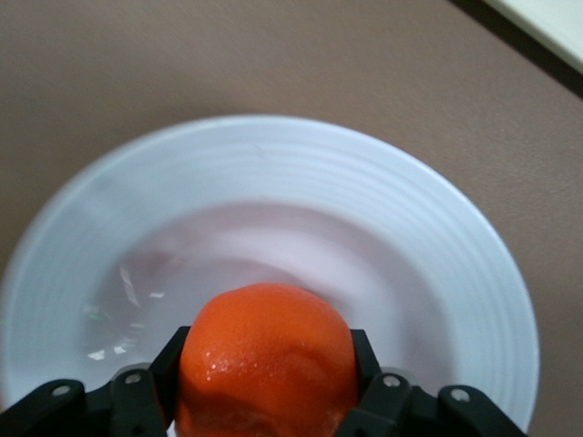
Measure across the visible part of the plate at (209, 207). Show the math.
True size ≈ 23.4 cm
Opposite edges: (14, 255), (520, 277)
Size in the image = √((520 − 14)² + (277 − 255)²) = 506 px
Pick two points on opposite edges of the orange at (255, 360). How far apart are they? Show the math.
True size ≈ 5.9 cm
Opposite edges: (180, 360), (354, 360)
Size in the image = 354 − 180 = 174 px
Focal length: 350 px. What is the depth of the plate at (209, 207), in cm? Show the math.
Depth = focal length × true size / size in the image = 350 × 23.4 / 506 = 16.2 cm
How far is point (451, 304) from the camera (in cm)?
15.8
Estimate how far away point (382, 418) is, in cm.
9.1
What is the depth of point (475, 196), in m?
0.158
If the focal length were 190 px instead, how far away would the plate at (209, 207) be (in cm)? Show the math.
Depth = focal length × true size / size in the image = 190 × 23.4 / 506 = 8.8 cm
